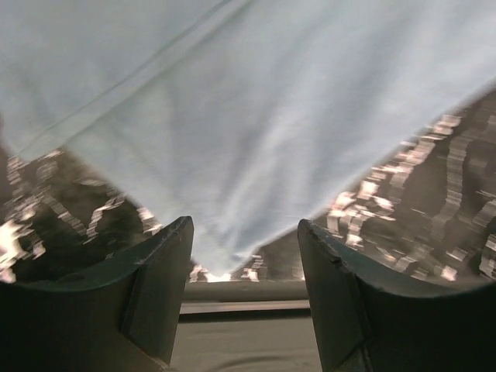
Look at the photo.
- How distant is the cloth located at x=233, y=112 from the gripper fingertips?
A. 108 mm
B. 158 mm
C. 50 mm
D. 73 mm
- D
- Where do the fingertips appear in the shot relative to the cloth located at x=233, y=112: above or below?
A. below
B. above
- A
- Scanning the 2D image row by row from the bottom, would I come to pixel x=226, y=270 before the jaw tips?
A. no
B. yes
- B
